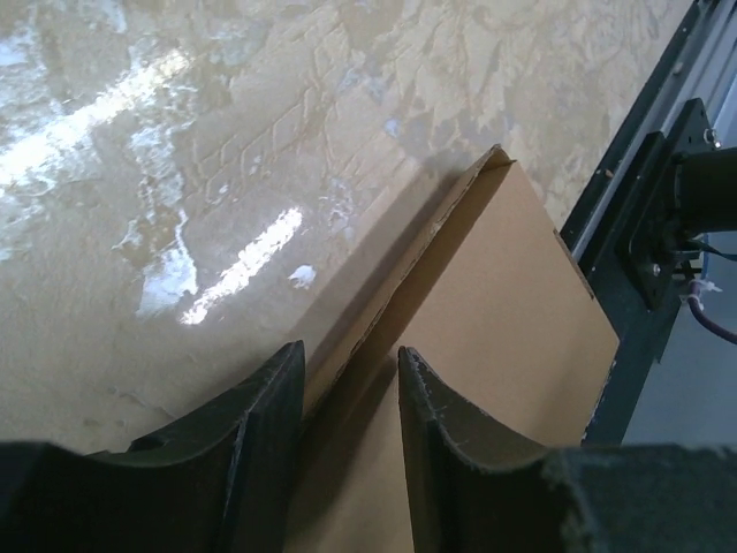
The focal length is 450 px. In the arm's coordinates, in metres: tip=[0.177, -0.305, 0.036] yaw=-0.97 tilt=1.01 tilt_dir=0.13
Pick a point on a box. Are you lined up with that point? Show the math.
Box: at (487, 293)
Spot straight below the gripper: (309, 345)
Gap right in the picture ≈ 0.065 m
Gap up in the picture ≈ 0.019 m
Picture right, in the arm's axes = (cos(yaw), sin(yaw)) = (cos(-0.97), sin(-0.97)) = (0.565, -0.825)
Picture up, in the arm's axes = (-sin(yaw), cos(yaw)) = (0.825, 0.565)
Move = gap right × picture right + gap up × picture up = 0.065 × (0.565, -0.825) + 0.019 × (0.825, 0.565) = (0.052, -0.043) m
New position = tip + move = (0.177, -0.305) + (0.052, -0.043) = (0.229, -0.348) m
Length of the move = √(0.052² + (-0.043)²) = 0.067 m
Lined up (within 0.02 m)? 0.067 ≥ 0.02, so no
